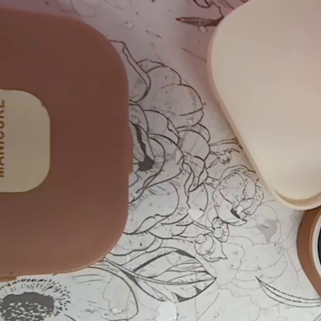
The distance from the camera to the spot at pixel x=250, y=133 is 10 inches.
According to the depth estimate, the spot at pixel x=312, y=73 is 10 inches from the camera.
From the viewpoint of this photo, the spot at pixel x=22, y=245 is 8 inches away.
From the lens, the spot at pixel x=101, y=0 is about 10 inches away.
